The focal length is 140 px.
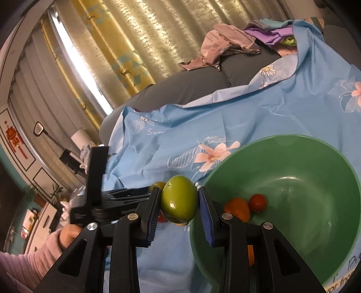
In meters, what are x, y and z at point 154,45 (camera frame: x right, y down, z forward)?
(-0.185, -0.782, 0.758)

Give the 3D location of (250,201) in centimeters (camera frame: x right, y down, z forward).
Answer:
(10.1, 6.8, 17.3)

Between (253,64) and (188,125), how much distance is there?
14.59 inches

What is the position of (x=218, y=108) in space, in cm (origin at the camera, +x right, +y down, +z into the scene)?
(14.8, -17.7, 50.0)

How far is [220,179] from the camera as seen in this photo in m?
0.18

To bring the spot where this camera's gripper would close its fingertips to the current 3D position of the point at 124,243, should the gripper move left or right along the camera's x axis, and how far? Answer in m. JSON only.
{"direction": "left", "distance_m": 0.028}

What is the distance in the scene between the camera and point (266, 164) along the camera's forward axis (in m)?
0.18

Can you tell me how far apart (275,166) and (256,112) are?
19.9 centimetres

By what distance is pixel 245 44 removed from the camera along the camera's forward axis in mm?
354

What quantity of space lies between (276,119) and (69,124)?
5.515 ft

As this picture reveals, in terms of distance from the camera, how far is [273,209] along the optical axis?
0.16 m

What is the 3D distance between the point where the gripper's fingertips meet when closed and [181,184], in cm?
2.3

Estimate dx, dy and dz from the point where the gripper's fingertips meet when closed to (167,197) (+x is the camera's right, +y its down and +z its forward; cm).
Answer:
(-1.0, -0.3, -2.5)

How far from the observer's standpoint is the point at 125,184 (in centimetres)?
40.6

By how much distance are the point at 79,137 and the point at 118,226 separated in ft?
4.35

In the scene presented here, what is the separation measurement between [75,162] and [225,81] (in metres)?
1.53

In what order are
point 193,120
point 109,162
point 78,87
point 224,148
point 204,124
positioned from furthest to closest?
point 78,87 > point 109,162 > point 193,120 > point 204,124 > point 224,148

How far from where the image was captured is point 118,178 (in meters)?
0.41

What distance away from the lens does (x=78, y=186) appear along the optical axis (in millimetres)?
1799

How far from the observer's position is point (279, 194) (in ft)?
0.54

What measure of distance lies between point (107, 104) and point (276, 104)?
1187 millimetres

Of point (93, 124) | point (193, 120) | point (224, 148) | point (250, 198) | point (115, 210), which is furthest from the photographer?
point (93, 124)

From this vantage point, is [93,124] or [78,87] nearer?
[78,87]

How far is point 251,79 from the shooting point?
42.1cm

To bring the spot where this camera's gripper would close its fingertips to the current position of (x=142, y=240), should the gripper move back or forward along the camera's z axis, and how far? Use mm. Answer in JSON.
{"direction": "back", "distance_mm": 67}

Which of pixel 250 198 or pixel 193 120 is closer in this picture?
pixel 250 198
